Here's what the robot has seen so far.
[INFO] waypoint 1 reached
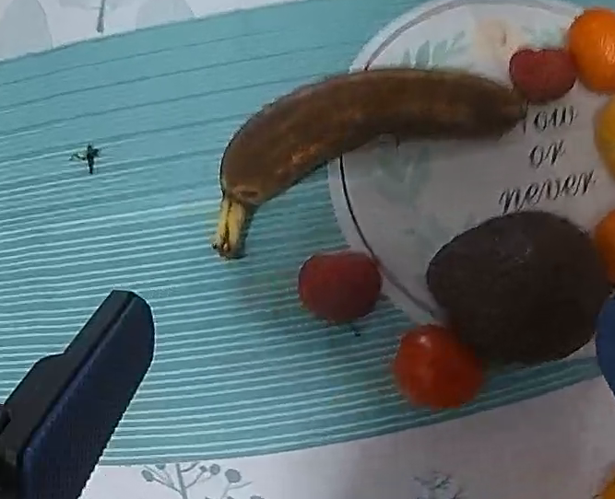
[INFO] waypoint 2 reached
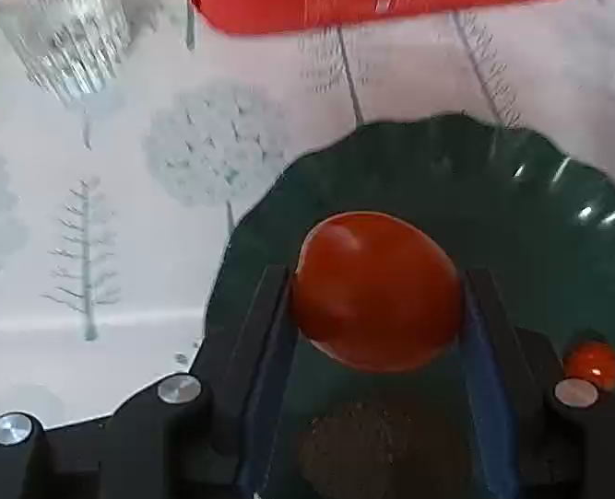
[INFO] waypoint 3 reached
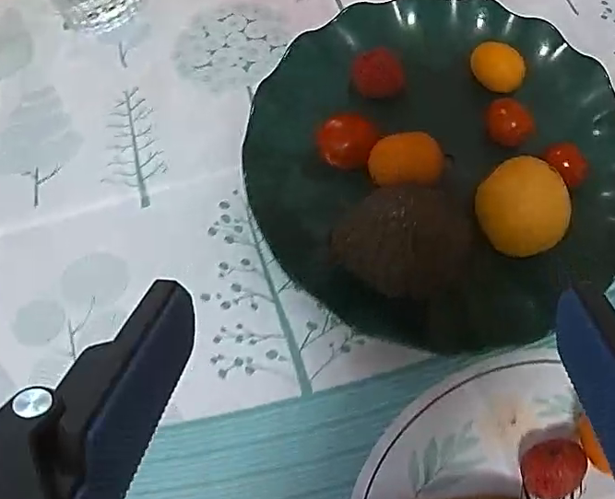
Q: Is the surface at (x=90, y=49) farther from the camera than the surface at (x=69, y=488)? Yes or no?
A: Yes.
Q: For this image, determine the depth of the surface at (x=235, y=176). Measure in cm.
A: Approximately 34.5 cm.
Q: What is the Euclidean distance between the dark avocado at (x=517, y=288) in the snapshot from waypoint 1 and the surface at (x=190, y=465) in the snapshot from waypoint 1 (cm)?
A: Approximately 15.5 cm.
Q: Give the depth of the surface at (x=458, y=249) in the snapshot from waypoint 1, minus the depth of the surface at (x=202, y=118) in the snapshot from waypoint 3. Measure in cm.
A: -15.0 cm.
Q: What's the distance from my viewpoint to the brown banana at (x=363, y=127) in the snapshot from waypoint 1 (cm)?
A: Approximately 24.2 cm.
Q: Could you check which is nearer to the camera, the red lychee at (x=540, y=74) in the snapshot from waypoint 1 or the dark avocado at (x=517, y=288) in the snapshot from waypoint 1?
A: The dark avocado.
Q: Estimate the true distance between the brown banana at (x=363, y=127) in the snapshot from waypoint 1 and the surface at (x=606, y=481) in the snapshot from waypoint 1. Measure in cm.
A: Approximately 19.6 cm.
